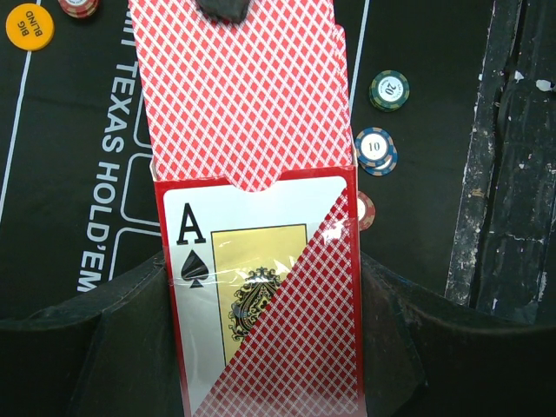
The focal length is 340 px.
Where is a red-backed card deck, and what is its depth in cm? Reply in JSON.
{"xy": [246, 99], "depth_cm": 10.8}
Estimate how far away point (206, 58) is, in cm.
10.7
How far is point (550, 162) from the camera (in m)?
0.362
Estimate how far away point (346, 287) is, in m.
0.111
